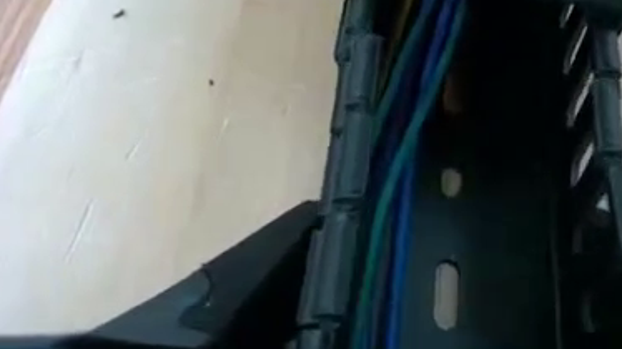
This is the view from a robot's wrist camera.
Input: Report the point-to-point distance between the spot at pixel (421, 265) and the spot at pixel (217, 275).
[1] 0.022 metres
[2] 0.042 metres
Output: 2
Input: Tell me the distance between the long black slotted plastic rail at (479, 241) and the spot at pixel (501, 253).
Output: 0.005 metres
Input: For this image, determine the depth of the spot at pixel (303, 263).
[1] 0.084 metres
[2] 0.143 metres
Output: 1
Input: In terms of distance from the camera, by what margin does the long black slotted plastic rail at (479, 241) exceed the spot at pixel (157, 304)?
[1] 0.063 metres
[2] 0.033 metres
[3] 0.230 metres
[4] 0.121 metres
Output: 2
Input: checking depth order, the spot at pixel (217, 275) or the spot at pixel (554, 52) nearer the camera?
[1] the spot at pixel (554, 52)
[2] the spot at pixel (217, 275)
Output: 2
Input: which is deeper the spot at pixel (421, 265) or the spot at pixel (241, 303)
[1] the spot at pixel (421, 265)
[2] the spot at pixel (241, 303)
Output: 1
